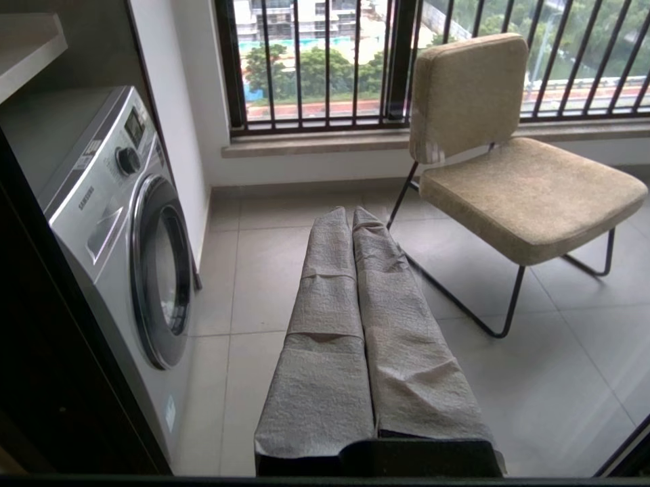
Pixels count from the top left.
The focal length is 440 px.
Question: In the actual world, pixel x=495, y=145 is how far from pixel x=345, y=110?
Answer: Somewhere around 67 centimetres.

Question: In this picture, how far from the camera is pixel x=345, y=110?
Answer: 205 centimetres, roughly.

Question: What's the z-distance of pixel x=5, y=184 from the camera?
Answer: 36 centimetres.

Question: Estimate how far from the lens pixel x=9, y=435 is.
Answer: 50 centimetres from the camera.

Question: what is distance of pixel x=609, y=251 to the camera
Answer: About 163 centimetres from the camera.

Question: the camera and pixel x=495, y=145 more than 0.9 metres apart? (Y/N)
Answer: Y

